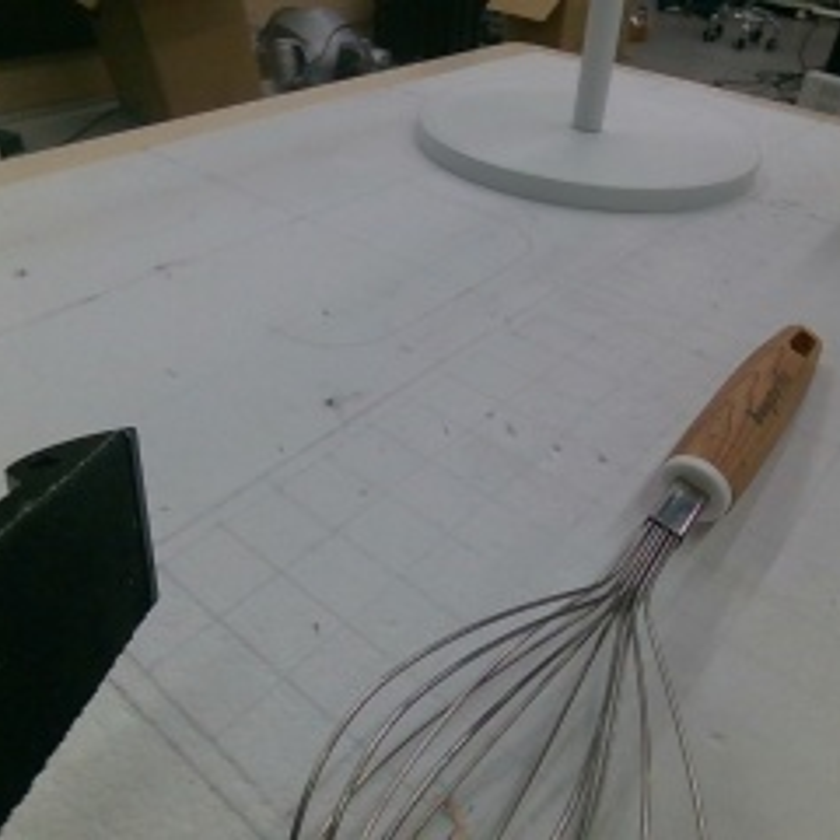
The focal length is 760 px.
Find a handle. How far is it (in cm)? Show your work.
Pixel: (719, 456)
Opposite edges: (714, 394), (776, 440)
Apparent span = sqrt((776 - 714)**2 + (440 - 394)**2) = 77 px
True span ~ 2.2 cm
Depth = focal length * true span / apparent span = 760 * 2.2 / 77 = 21.7 cm
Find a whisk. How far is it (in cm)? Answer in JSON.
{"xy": [481, 740], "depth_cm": 16.2}
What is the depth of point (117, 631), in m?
0.083
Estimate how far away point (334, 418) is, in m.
0.245
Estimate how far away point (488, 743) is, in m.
0.161
